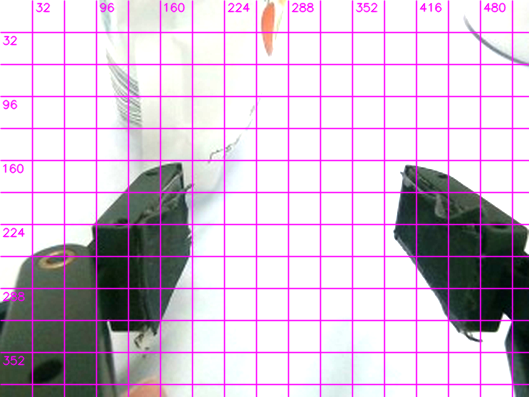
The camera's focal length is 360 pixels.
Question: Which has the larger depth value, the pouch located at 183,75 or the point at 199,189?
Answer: The point at 199,189

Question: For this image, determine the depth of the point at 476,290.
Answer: ~0.074 m

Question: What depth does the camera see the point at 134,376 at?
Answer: ~0.095 m

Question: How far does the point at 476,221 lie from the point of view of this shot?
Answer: ~0.075 m

